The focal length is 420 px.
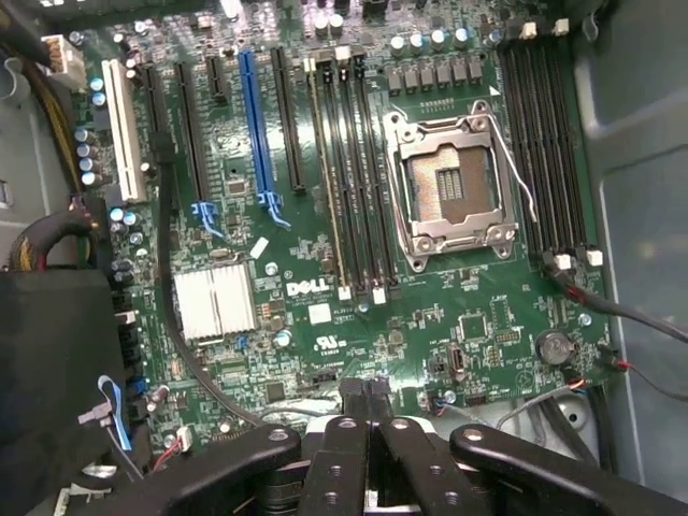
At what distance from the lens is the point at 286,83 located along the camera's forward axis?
262mm

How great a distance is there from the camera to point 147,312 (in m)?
0.27

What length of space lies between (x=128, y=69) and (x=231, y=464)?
0.26 m

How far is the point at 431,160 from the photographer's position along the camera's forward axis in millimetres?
269

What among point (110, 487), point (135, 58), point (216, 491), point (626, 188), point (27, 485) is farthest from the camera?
point (135, 58)

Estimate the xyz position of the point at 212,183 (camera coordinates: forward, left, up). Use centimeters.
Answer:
(27.0, 8.3, 5.1)

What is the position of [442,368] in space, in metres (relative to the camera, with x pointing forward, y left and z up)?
(0.266, -0.063, -0.066)

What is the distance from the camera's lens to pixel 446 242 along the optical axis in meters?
0.27

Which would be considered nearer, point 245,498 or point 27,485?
point 245,498

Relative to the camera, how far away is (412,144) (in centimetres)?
26.6

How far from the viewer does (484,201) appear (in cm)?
26.9

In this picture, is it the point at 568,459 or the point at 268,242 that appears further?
the point at 268,242

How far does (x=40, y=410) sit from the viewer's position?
179 mm

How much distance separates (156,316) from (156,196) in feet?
0.25

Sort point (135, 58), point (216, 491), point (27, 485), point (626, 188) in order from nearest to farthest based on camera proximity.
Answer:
point (216, 491) → point (27, 485) → point (626, 188) → point (135, 58)

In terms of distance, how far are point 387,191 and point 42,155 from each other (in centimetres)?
20.6

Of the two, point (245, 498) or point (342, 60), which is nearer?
point (245, 498)

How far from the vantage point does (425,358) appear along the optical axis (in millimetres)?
273

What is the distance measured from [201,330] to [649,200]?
269 mm

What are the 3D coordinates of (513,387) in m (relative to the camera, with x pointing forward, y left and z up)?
(0.275, -0.111, -0.081)

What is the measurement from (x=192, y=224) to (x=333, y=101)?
11.9cm

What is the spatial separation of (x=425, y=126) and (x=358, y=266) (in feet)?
0.32

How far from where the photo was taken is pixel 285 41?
0.27 metres
